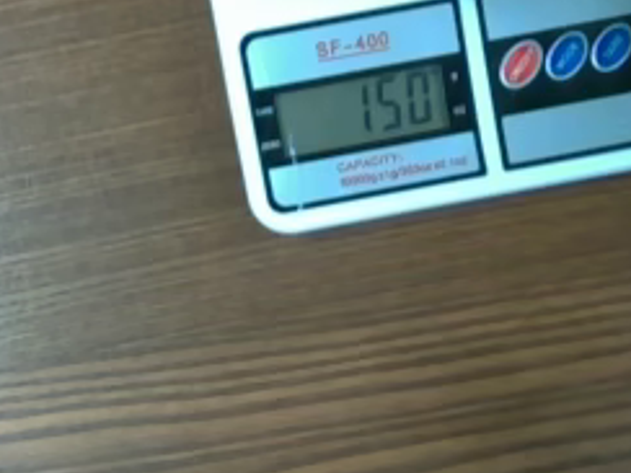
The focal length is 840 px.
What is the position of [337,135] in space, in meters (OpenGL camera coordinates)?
(0.006, 0.031, -0.259)

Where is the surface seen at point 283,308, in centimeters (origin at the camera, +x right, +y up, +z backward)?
(-1.1, -2.4, -27.3)

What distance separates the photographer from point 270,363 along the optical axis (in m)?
0.27

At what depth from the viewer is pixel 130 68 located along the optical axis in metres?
0.28

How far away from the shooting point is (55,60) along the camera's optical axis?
276 mm

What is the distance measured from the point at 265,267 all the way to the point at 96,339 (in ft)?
0.20

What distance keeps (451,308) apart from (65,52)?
0.15m

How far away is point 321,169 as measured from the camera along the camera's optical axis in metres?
0.26

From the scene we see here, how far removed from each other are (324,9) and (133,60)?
0.07 meters

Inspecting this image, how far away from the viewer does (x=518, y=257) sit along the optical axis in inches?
10.90

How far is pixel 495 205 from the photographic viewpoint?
27.8 cm

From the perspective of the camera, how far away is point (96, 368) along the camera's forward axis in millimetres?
270

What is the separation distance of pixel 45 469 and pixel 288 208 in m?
0.12

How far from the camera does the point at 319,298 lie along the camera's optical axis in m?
0.27

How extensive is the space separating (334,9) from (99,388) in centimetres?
14.2

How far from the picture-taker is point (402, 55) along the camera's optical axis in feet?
0.85

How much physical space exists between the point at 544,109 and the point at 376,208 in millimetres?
60

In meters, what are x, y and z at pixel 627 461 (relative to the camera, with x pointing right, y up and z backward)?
(0.101, -0.073, -0.275)
